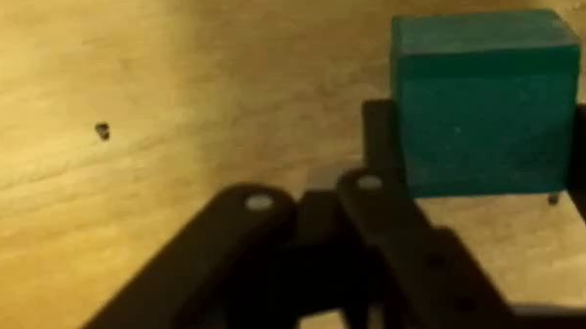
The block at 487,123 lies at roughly 150 mm from the camera.
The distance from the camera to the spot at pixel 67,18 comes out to 206 mm.
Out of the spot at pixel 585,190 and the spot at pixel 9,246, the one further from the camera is the spot at pixel 9,246.
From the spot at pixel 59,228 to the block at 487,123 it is 145 mm.
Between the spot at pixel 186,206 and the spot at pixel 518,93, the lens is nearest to the spot at pixel 518,93.
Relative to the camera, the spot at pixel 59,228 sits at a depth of 234 mm.
